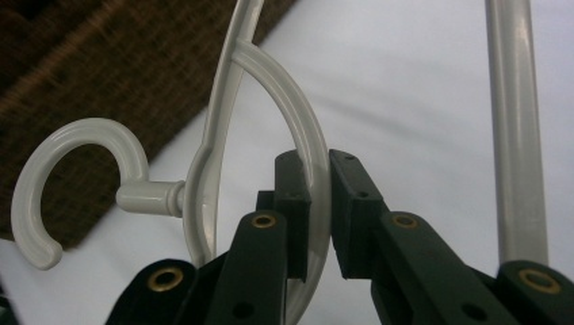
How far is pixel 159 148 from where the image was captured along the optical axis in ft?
0.904

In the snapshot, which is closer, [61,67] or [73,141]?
[73,141]

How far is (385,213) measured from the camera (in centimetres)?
7.4

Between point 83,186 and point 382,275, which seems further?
point 83,186

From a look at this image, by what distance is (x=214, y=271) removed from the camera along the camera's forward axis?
0.065 metres

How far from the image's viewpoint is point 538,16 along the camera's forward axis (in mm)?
233

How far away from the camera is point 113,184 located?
0.258m

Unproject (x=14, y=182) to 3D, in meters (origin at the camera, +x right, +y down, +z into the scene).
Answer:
(-0.187, 0.014, 0.201)

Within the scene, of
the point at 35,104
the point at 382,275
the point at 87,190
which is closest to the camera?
the point at 382,275

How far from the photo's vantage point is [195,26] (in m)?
0.245

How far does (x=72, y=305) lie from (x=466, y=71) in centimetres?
36.7

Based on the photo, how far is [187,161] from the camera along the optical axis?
267 mm

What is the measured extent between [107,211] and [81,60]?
13.6 cm

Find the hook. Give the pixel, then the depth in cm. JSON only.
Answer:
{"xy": [31, 191], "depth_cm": 10.0}

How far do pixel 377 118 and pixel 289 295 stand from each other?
177mm

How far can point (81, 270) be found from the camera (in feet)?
0.815

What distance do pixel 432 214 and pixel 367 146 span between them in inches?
2.60

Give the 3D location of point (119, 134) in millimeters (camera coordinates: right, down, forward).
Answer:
(-56, -9, 99)
